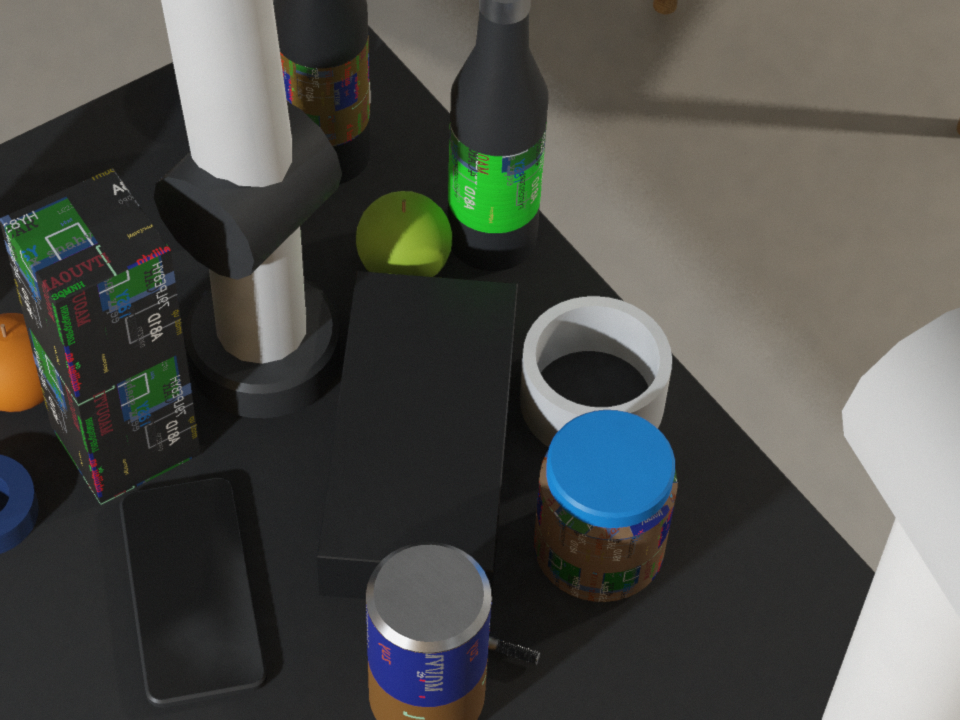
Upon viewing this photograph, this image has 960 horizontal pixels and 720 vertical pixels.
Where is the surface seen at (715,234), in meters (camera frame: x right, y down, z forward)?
(0.253, -0.135, 2.271)

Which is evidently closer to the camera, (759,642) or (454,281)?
(759,642)

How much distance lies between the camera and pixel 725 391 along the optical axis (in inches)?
84.76

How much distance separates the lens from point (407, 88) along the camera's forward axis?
58.08 inches

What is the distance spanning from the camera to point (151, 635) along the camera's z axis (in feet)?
3.985

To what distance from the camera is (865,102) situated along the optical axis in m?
2.387

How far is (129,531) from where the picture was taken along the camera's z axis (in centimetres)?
125.4

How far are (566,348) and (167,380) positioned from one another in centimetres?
26.7

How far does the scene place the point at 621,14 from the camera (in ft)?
8.057

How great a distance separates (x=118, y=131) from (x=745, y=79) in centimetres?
111.6

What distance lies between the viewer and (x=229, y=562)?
48.96 inches

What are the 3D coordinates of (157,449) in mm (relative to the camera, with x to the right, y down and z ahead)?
(-193, 54, 1264)

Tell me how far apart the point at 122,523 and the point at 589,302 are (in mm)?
316

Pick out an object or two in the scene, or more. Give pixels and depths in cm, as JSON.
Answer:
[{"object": "bottle", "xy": [497, 142], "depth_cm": 128.0}, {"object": "box", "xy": [418, 424], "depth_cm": 125.8}]

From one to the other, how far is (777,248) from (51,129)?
102.3cm

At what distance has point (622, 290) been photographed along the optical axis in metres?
2.224

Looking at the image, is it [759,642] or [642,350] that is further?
[642,350]
